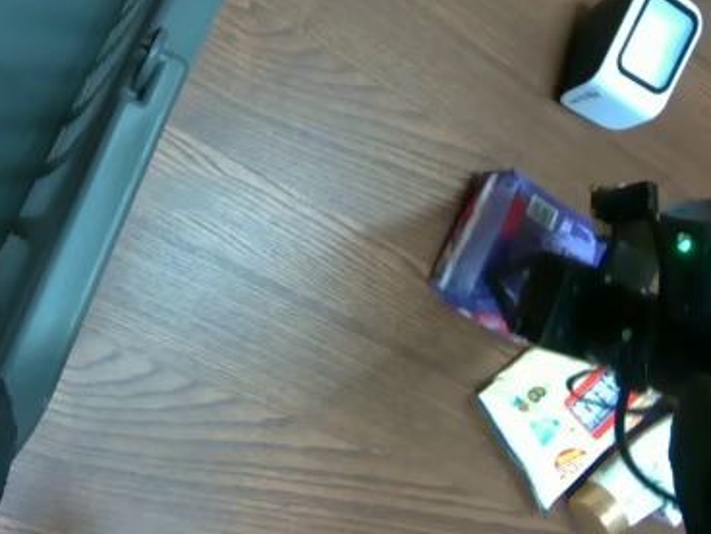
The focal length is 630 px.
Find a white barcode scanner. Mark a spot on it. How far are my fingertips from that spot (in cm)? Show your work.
Where the fingertips would meet: at (325, 409), depth ≈ 9.5 cm
White barcode scanner: at (640, 31), depth ≈ 57.4 cm
Forward = object depth - fingertip depth = 57.4 - 9.5 = 47.9 cm
Right of the fingertips ≈ 28.5 cm
Down from the fingertips ≈ -17.7 cm
Straight-line distance = √(forward² + right² + down²) = √(47.9² + 28.5² + (-17.7)²) = 58.5 cm
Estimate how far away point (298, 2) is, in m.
0.522
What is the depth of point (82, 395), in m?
0.430
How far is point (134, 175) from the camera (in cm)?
18.9
